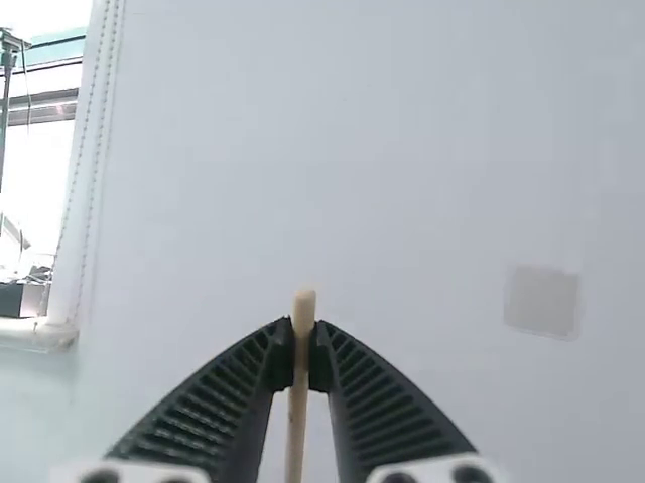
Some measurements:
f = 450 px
how far away is the point at column 461, row 315 from the camera in this shot
41.4 centimeters
the depth at the point at column 158, row 282?
52.5 centimeters
how far away is the point at column 461, row 315 from the point at column 581, row 175
15.6 centimeters
Given the point at column 583, row 210 and the point at column 164, row 313, return the one closer to the camera.
The point at column 583, row 210
